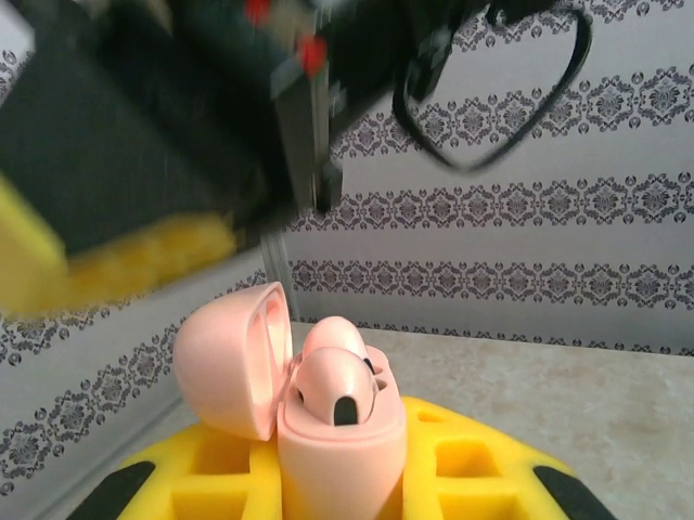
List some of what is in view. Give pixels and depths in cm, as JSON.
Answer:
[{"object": "pink charging case", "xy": [342, 460], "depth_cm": 5.8}, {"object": "pink earbud", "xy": [338, 388], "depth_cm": 6.3}]

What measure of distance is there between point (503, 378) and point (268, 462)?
594mm

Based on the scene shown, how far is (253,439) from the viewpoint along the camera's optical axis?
6.8cm

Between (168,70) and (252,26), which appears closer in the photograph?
(252,26)

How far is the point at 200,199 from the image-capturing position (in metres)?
0.091

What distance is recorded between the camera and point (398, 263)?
0.794m

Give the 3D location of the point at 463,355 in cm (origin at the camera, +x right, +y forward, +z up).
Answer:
(19.1, 65.8, -14.3)

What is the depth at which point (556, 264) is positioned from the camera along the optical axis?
66.9 cm

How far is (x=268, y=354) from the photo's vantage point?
0.073m

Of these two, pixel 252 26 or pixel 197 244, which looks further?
pixel 197 244

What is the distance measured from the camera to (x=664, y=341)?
0.638 metres

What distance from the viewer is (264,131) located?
89 mm

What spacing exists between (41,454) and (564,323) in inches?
30.11

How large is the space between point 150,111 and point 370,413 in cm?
8.2

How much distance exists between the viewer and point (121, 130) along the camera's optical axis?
92mm

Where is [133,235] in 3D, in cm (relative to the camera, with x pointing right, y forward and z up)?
(-4.4, 9.0, 0.6)

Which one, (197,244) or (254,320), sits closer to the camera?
(254,320)

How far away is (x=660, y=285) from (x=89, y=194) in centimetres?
74.1
